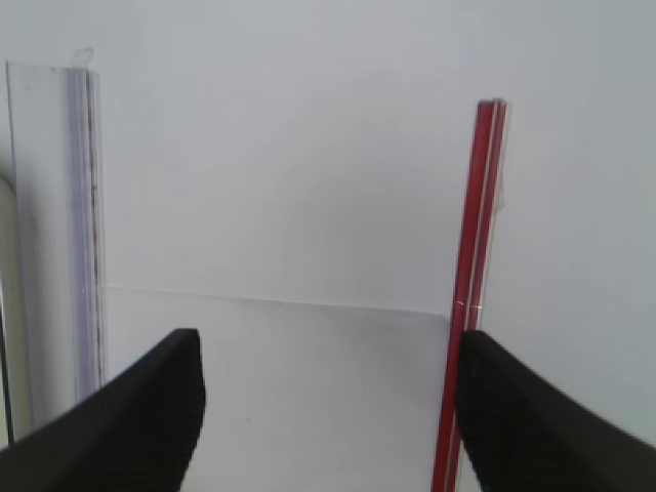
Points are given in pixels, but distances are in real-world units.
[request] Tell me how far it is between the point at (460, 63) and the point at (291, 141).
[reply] It's about 2.8 inches.
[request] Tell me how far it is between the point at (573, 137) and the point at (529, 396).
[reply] It's about 5.4 inches.
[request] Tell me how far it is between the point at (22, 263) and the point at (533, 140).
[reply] It's about 8.6 inches.
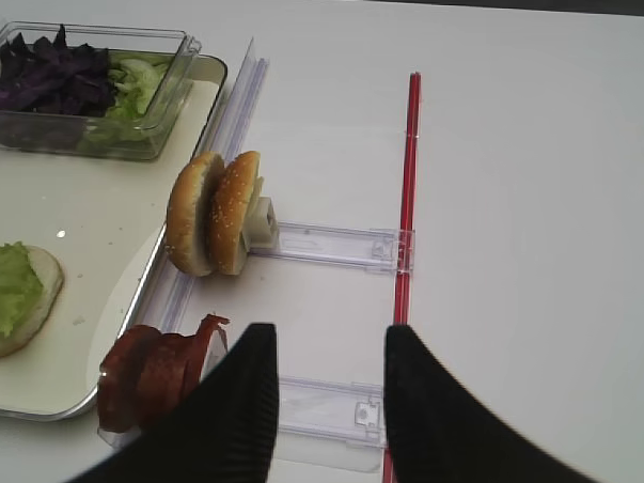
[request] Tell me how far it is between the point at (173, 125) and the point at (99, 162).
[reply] It's about 2.9 inches.
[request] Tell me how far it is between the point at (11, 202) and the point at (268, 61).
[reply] It's about 11.1 inches.
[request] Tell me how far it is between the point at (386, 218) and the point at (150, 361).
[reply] It's about 8.4 inches.
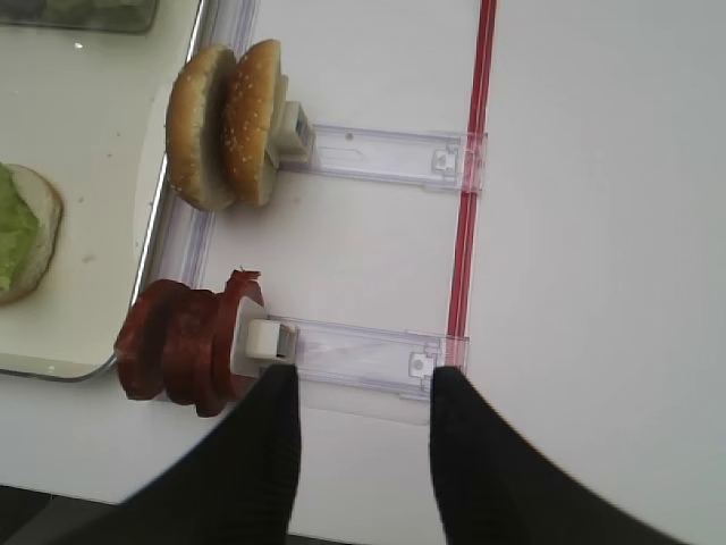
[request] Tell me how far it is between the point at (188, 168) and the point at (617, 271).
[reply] It's about 9.7 inches.
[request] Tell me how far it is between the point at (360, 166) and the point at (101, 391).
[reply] It's about 8.0 inches.
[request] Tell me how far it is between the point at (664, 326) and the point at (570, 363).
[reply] It's about 2.3 inches.
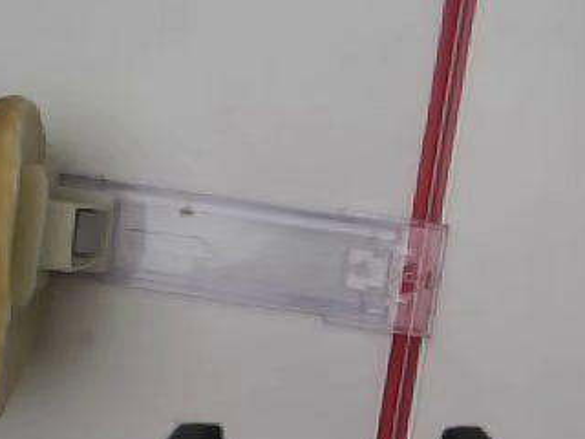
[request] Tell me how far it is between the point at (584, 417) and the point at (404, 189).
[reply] It's about 3.9 inches.
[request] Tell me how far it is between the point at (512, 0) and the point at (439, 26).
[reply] It's about 1.0 inches.
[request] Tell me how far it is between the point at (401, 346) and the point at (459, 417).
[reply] It's about 1.2 inches.
